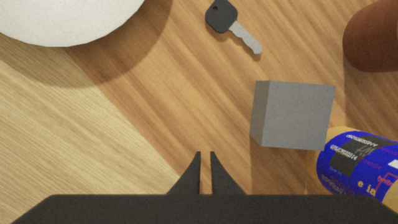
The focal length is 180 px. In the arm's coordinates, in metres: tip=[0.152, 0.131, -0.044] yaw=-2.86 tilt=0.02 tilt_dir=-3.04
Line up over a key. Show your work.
Key: at (230, 24)
Spot straight below the gripper: (204, 148)
Error right in the picture: about 0.021 m
Error up in the picture: about 0.102 m
Picture right, in the arm's axes = (cos(yaw), sin(yaw)) = (cos(-2.86), sin(-2.86)) = (-0.961, -0.278)
Picture up, in the arm's axes = (-sin(yaw), cos(yaw)) = (0.278, -0.961)
Move = error right * picture right + error up * picture up = 0.021 * (-0.961, -0.278) + 0.102 * (0.278, -0.961) = (0.008, -0.104) m
Goal = tip + move = (0.152, 0.131) + (0.008, -0.104) = (0.160, 0.027) m
Distance to move = sqrt(0.008^2 + (-0.104)^2) = 0.104 m
Lined up already (within 0.02 m)? 0.104 >= 0.02, so no
